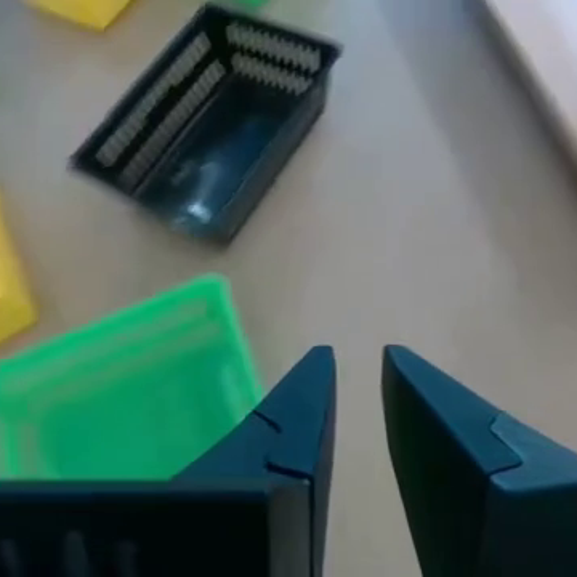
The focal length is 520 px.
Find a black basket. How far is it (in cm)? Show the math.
Pixel: (191, 145)
Opposite edges: (151, 68), (286, 162)
Apparent size = √((286 - 151)² + (162 - 68)²) = 165 px
Actual size ≈ 11.6 cm
Distance = focal length × actual size / apparent size = 520 × 11.6 / 165 = 36.6 cm
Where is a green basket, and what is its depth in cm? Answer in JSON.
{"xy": [106, 407], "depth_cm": 30.9}
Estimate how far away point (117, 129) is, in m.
0.346
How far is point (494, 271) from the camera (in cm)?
31.1
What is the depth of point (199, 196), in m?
0.363
